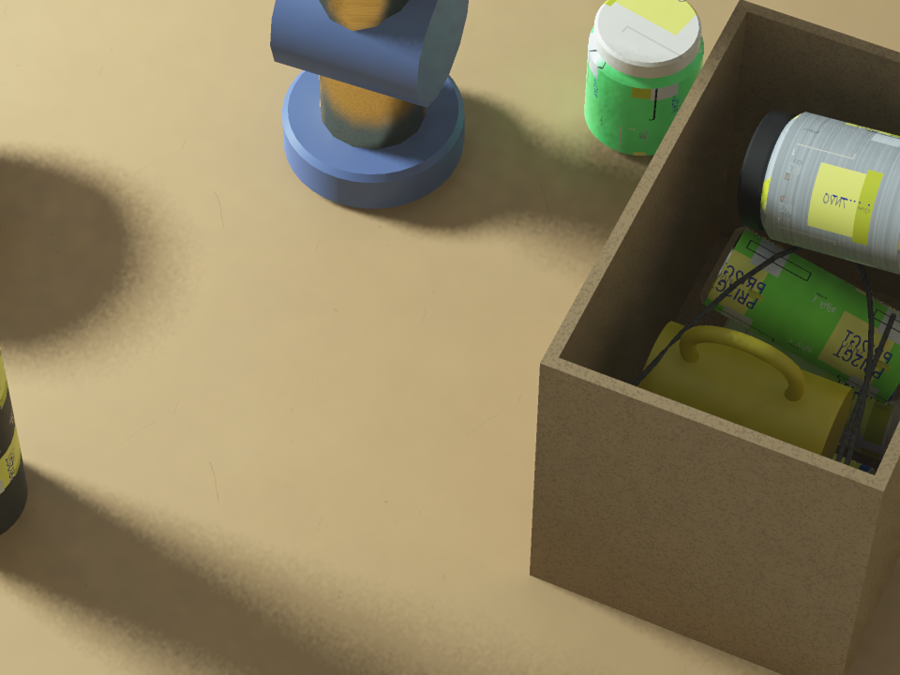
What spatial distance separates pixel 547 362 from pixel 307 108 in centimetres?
41.7

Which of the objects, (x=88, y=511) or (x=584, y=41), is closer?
(x=88, y=511)

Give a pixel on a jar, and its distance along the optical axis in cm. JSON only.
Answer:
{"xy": [640, 70], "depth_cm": 192.3}

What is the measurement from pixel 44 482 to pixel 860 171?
54.1 cm

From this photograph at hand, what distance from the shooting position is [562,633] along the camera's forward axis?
5.813ft

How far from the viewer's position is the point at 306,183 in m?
1.970

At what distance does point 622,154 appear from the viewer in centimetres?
199.5

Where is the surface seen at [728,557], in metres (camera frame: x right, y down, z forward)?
(0.159, 0.126, 1.684)

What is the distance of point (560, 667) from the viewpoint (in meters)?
1.758

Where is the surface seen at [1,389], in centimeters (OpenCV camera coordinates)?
(-26.2, 3.0, 172.4)

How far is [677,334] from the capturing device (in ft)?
5.644

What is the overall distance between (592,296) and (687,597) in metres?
0.206

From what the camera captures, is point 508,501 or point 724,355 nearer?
point 724,355

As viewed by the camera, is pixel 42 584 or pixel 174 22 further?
pixel 174 22

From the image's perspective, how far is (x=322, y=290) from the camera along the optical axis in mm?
1925

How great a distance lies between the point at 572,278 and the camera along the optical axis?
76.05 inches

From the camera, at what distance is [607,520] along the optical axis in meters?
1.711

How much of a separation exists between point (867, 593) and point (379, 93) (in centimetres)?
46.0
